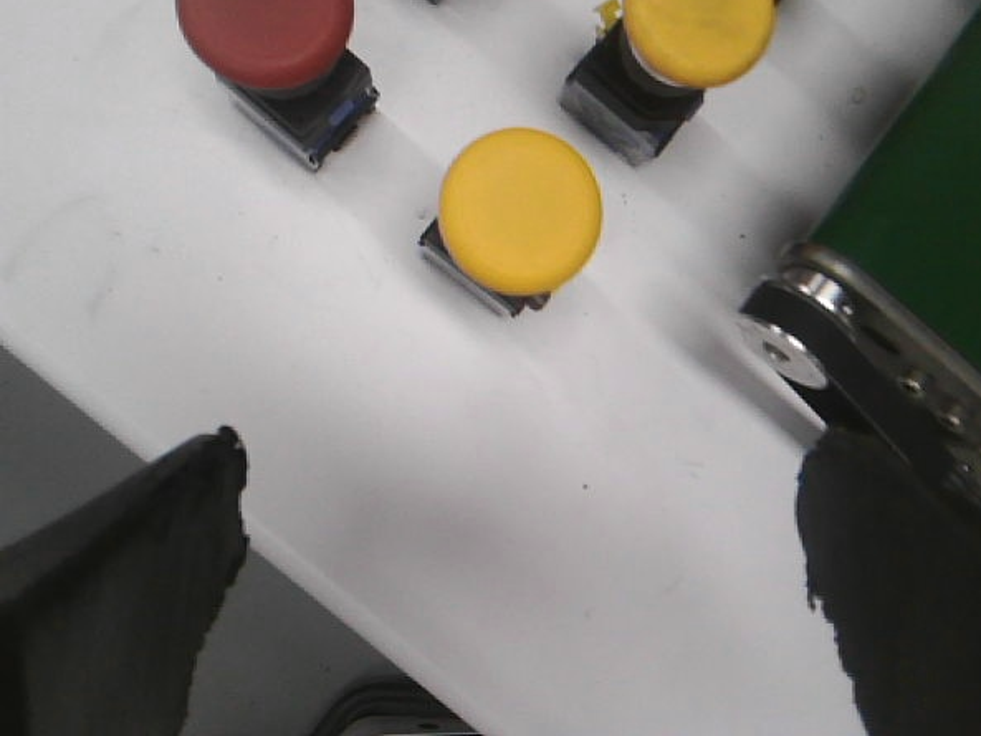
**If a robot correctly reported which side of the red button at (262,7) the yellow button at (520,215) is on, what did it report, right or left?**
right

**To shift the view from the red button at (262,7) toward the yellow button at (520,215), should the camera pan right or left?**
right

